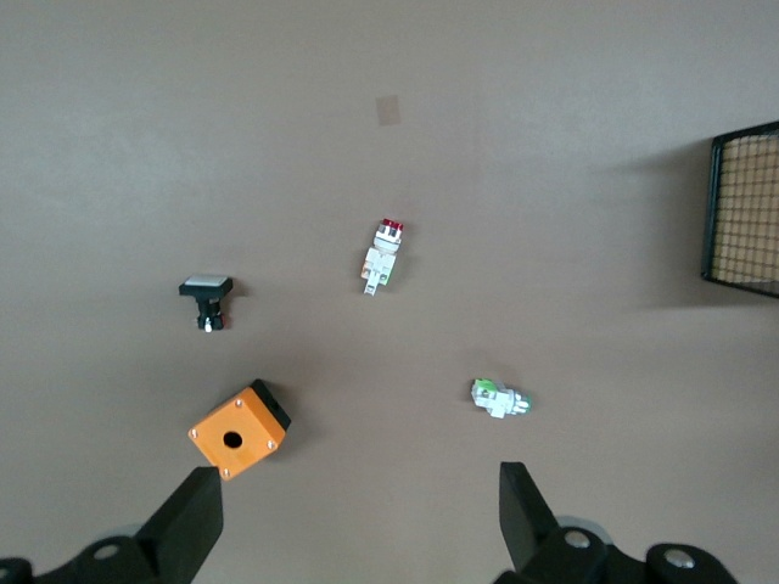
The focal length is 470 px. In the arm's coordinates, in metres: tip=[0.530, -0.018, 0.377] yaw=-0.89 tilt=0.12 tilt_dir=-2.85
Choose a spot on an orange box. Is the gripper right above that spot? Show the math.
Orange box: pixel (245, 431)
Where the gripper would land: (399, 284)
Gap right in the picture ≈ -0.168 m
Gap up in the picture ≈ -0.149 m
Picture right, in the arm's axes = (cos(yaw), sin(yaw)) = (cos(-0.89), sin(-0.89)) = (0.629, -0.777)
Picture up, in the arm's axes = (-sin(yaw), cos(yaw)) = (0.777, 0.629)
Move = gap right × picture right + gap up × picture up = -0.168 × (0.629, -0.777) + (-0.149) × (0.777, 0.629) = (-0.221, 0.037) m
Target = tip + move = (0.530, -0.018) + (-0.221, 0.037) = (0.309, 0.019) m
Length of the move = √((-0.221)² + 0.037²) = 0.224 m
Lined up (within 0.02 m)? 0.224 ≥ 0.02, so no
